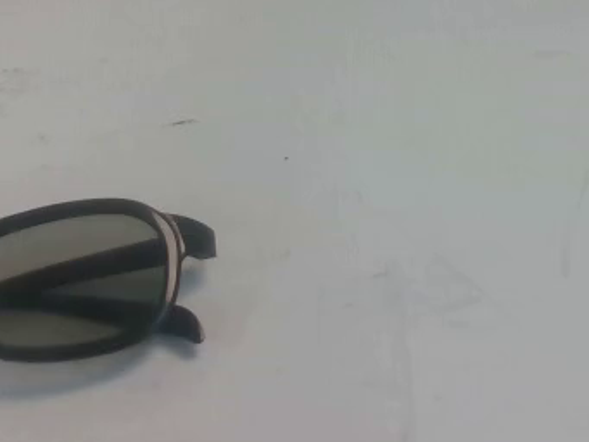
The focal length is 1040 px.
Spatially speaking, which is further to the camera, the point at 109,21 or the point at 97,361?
the point at 109,21

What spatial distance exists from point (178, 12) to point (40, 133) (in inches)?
3.40

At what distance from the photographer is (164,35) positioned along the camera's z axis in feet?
1.403

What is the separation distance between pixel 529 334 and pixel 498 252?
0.109 feet

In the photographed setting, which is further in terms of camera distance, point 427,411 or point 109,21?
point 109,21

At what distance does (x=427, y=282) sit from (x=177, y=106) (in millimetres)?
129

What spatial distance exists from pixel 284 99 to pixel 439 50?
64 mm

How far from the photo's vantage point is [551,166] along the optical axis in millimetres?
346

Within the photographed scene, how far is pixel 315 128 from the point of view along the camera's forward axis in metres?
0.374

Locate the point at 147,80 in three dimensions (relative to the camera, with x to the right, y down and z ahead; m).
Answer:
(-0.056, -0.054, 0.407)

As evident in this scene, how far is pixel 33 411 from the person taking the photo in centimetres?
31.1

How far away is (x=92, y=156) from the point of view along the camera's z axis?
37.7 cm

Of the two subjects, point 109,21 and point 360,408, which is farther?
point 109,21

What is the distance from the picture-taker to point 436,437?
11.00 inches

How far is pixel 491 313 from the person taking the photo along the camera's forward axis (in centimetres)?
30.5

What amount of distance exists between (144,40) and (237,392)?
18.1 centimetres

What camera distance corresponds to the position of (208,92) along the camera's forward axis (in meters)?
0.398

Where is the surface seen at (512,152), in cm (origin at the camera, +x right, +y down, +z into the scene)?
(7.4, -2.3, 35.3)

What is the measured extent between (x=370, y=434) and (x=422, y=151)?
0.373 ft

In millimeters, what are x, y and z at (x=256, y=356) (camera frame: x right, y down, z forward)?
(-11, 39, 307)

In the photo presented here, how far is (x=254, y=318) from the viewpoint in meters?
0.317
